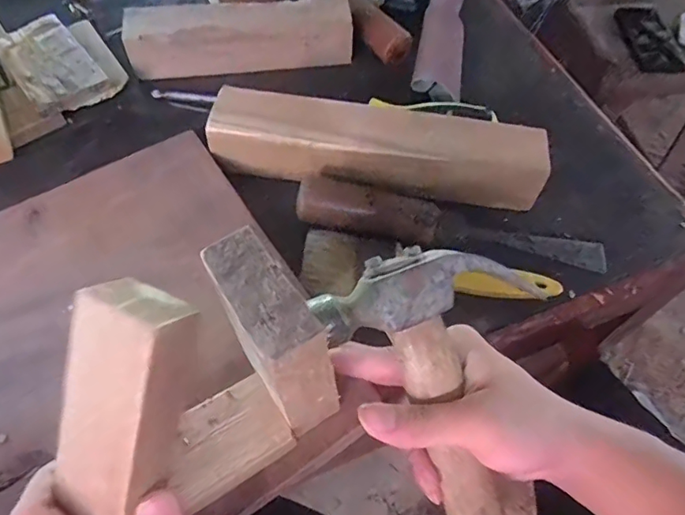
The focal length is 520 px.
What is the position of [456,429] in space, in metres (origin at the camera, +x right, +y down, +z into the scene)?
(0.055, 0.083, 0.252)

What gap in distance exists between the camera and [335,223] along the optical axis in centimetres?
37.0

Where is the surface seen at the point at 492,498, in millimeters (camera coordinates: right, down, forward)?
(80, 129, 277)

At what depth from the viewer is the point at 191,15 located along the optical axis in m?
0.445

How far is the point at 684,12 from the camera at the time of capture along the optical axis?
35.03 inches

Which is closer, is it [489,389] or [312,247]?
[489,389]

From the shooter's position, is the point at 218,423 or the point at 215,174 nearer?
the point at 218,423

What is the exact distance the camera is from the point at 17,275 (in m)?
0.329

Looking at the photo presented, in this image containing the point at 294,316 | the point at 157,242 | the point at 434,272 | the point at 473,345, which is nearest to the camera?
the point at 294,316

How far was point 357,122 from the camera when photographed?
0.376m

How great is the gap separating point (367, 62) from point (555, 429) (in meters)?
0.348

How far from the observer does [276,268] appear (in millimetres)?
212

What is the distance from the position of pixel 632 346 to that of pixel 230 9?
3.518 ft

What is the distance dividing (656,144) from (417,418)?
59.56 inches

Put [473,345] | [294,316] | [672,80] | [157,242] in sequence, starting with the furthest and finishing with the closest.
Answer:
[672,80], [157,242], [473,345], [294,316]

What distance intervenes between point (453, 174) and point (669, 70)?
2.600 feet

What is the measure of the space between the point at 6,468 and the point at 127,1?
1.489 feet

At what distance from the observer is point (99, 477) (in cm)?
21.4

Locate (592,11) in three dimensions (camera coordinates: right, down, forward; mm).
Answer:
(442, -435, 916)

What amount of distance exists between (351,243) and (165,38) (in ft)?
0.776

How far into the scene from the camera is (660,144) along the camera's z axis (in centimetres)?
144.7

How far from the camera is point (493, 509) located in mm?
277

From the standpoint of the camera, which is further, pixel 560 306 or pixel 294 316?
pixel 560 306
